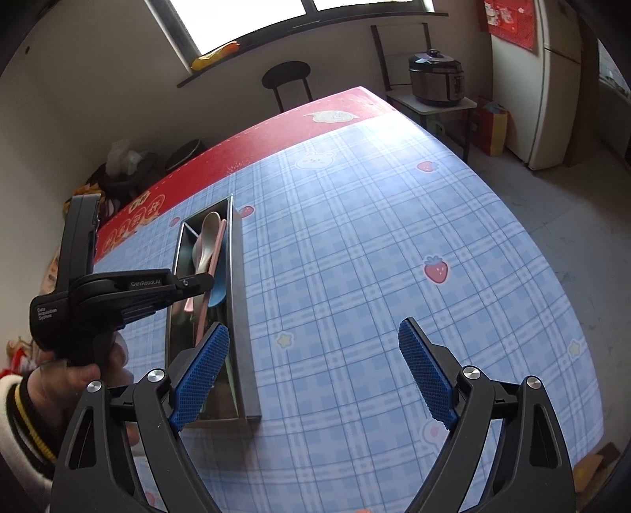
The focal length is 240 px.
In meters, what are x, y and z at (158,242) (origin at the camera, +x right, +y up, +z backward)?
(-0.293, 0.039, -0.403)

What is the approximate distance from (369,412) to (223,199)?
30.8 centimetres

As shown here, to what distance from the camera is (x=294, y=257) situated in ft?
0.903

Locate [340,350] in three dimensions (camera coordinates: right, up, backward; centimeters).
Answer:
(2.5, -7.7, -20.4)

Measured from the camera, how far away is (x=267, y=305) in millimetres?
252

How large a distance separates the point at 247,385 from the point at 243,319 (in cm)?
7.0

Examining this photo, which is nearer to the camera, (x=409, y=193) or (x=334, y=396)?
(x=334, y=396)

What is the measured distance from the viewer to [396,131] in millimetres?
348

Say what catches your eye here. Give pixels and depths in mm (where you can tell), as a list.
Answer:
- white fridge (555, 98)
- rice cooker (436, 76): 734 mm
- box (238, 315): 225 mm
- black stool (287, 75): 902 mm

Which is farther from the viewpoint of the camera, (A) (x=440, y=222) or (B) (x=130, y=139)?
(B) (x=130, y=139)

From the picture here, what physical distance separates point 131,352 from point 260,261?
0.258 m

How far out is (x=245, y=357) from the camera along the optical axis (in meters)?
0.206

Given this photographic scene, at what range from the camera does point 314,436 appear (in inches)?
6.61

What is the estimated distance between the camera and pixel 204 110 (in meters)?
1.001

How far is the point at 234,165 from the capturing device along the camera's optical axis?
450 millimetres

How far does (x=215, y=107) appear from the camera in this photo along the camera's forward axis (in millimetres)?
1009

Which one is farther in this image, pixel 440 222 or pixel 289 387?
pixel 440 222

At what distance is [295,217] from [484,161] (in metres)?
1.499
